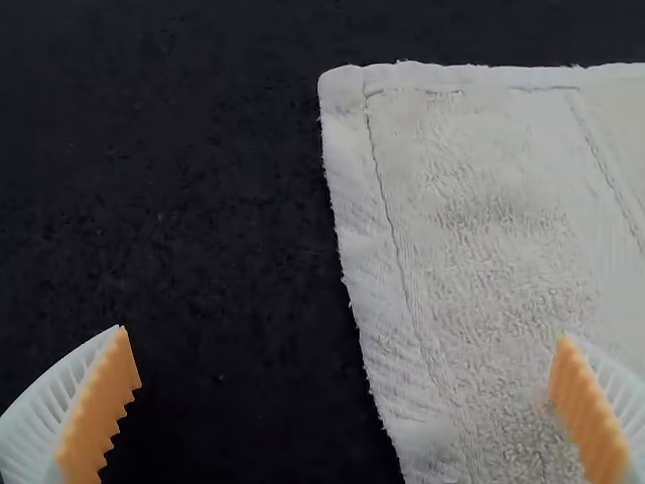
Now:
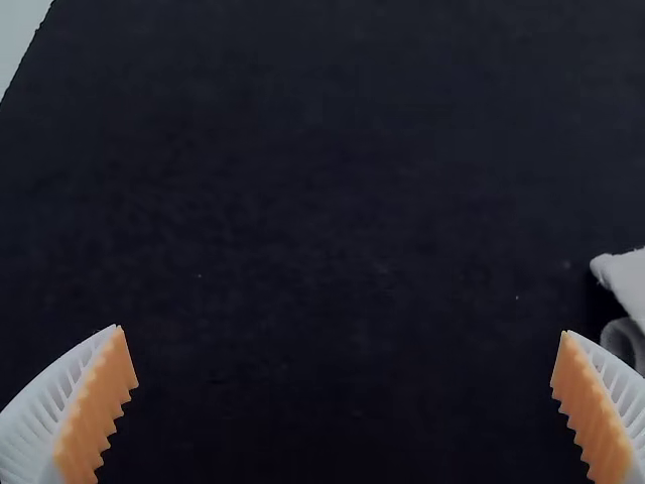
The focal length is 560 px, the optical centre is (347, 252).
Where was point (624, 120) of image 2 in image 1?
out of view
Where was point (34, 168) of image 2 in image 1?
out of view
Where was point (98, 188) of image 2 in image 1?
out of view
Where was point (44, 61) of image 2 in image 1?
out of view
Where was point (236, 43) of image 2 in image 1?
[22, 163]
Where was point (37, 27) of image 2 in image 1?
out of view
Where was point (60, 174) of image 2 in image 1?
out of view
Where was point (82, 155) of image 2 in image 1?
out of view
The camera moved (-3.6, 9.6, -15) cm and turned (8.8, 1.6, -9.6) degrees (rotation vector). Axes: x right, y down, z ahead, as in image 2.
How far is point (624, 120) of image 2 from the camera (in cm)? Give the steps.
Match in image 1: out of view, so can't triangulate
Depth by eye ≈ 31.9 cm
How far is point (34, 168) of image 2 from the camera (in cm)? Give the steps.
Match in image 1: out of view, so can't triangulate
Depth by eye ≈ 22.3 cm
